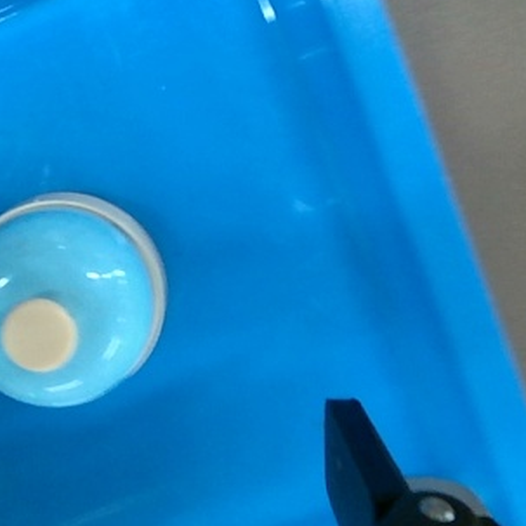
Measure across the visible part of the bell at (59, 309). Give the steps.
Physical size ~ 6.2 cm
Edges: (59, 197), (59, 407)
Apparent size = 407 - 197 = 210 px
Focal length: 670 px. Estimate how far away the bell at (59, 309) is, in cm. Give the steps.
Depth = focal length * physical size / apparent size = 670 * 6.2 / 210 = 19.8 cm
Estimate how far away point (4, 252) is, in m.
0.190
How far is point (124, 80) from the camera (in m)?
0.213
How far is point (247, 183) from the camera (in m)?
0.215
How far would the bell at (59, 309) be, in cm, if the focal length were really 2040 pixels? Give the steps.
Depth = focal length * physical size / apparent size = 2040 * 6.2 / 210 = 60.2 cm
